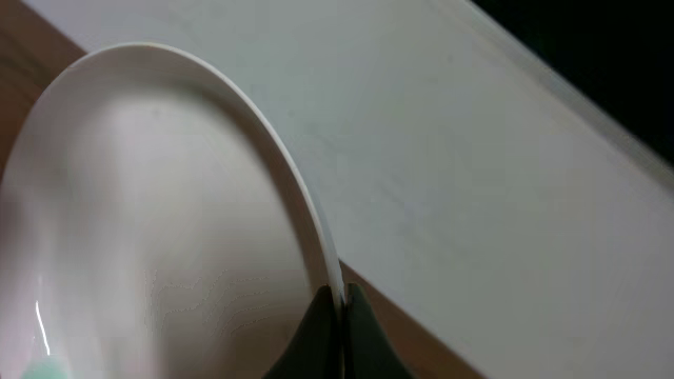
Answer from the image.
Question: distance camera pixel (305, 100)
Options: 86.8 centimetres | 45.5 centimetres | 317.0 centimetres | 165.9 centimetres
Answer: 45.5 centimetres

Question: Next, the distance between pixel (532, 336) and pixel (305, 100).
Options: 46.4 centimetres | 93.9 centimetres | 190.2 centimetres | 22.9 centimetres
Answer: 46.4 centimetres

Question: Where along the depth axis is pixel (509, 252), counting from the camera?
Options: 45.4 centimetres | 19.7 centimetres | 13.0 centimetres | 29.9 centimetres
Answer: 45.4 centimetres

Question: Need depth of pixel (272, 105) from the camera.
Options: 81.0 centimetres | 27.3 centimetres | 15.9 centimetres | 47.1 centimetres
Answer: 47.1 centimetres

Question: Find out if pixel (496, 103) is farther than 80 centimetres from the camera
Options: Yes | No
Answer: No

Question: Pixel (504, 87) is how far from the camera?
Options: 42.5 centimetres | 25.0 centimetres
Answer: 42.5 centimetres

